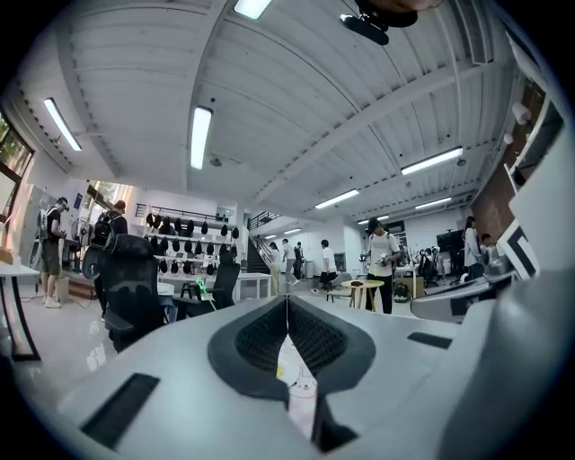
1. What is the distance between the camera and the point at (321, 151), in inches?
78.7 in
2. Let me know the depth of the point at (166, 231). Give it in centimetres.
225.8 cm
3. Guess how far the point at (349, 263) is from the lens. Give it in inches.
187.9 in
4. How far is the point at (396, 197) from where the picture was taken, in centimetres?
377.7 cm
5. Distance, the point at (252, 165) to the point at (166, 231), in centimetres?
225.2 cm
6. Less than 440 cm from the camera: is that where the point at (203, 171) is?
yes
